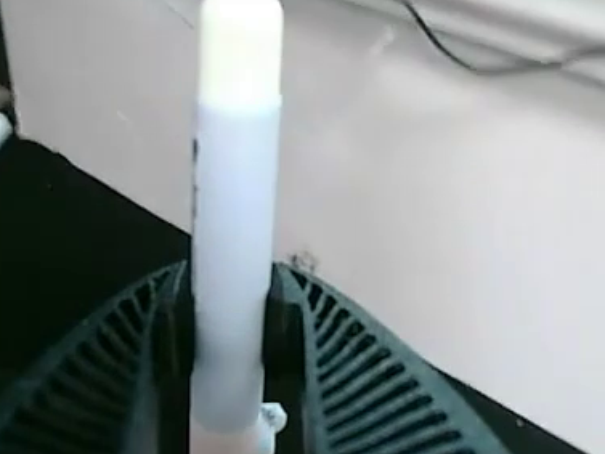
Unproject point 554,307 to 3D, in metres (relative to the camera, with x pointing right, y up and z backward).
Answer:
(0.145, -0.045, -0.436)

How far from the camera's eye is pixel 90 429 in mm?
92

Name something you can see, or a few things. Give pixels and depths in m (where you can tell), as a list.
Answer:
- pale wall (528, 190): 0.405 m
- white pen (241, 141)

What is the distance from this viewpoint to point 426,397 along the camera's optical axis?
9.9cm

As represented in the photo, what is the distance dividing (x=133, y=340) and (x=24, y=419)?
0.068 ft

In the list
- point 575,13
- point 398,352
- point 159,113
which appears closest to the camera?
point 398,352

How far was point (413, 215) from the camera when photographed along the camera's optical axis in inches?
18.40

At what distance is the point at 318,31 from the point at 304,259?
0.184 metres

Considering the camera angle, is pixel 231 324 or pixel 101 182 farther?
pixel 101 182

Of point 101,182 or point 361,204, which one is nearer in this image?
point 361,204

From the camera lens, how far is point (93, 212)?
2.134 feet

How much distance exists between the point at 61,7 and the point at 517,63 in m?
0.406

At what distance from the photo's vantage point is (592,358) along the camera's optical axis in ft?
1.434

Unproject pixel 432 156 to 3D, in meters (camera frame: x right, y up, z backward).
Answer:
(0.077, 0.042, -0.434)

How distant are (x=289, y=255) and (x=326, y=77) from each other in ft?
0.525

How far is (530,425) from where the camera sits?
1.605ft

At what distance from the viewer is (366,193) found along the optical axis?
48.3 cm

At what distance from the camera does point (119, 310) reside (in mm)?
115
